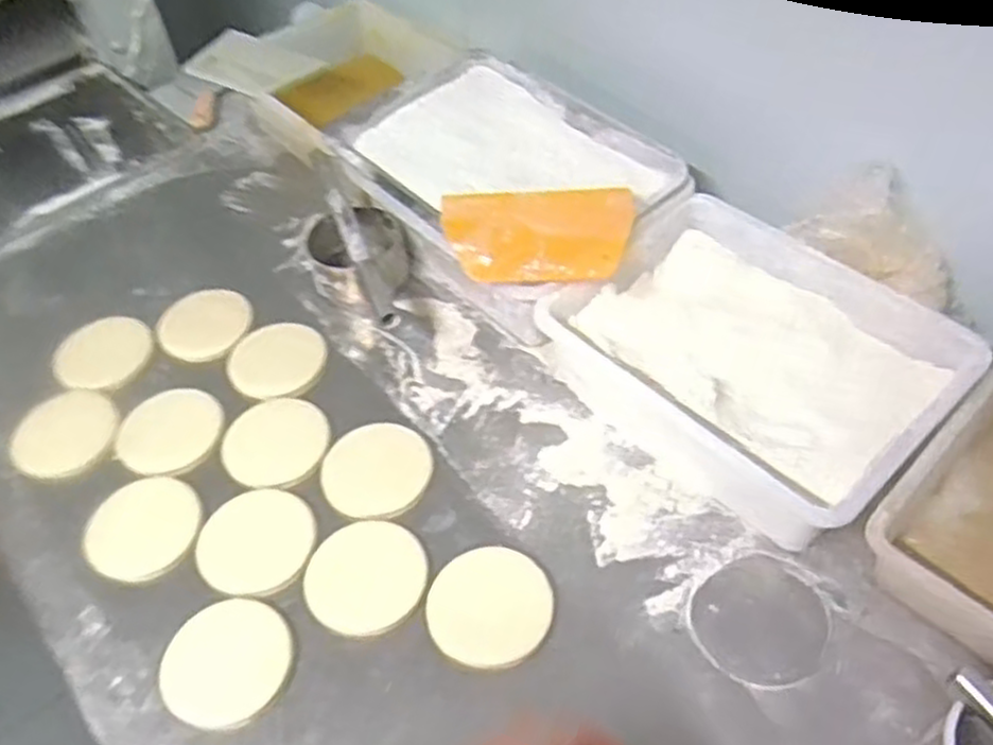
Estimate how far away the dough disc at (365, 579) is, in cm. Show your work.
Opposite edges: (302, 581), (427, 581)
Physical size ≈ 10.6 cm
Size in pixels = 427 - 302 = 125 px
Focal length ≈ 800 px
Depth = focal length × physical size / size in pixels = 800 × 10.6 / 125 = 67.8 cm
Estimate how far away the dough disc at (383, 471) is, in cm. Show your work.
Opposite edges: (319, 471), (433, 471)
Physical size ≈ 10.7 cm
Size in pixels = 433 - 319 = 114 px
Depth = focal length × physical size / size in pixels = 800 × 10.7 / 114 = 75.1 cm
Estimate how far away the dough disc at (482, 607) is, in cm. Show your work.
Opposite edges: (424, 607), (555, 607)
Physical size ≈ 10.6 cm
Size in pixels = 555 - 424 = 131 px
Depth = focal length × physical size / size in pixels = 800 × 10.6 / 131 = 64.7 cm
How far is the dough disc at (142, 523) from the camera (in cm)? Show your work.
Opposite edges: (84, 529), (198, 529)
Physical size ≈ 10.3 cm
Size in pixels = 198 - 84 = 114 px
Depth = focal length × physical size / size in pixels = 800 × 10.3 / 114 = 72.3 cm
